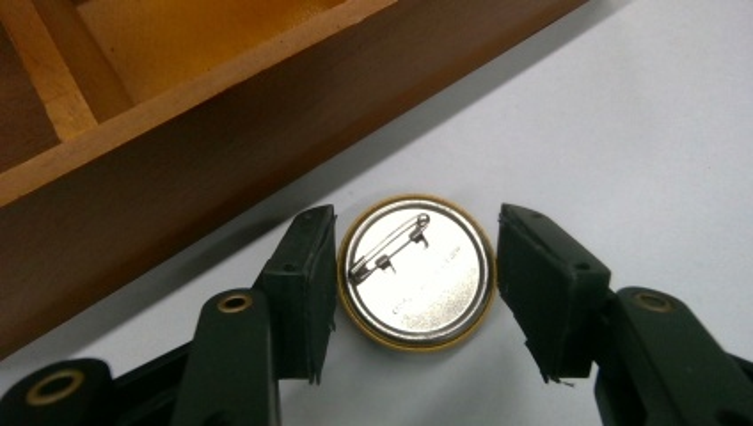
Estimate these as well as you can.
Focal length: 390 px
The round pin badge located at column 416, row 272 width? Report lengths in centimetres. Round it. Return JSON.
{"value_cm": 4}
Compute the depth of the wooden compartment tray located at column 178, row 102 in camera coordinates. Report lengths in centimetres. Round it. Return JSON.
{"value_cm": 8}
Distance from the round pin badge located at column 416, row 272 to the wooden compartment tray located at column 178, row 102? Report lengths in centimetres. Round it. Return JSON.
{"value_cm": 6}
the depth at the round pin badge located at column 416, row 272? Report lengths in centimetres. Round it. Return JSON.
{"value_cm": 9}
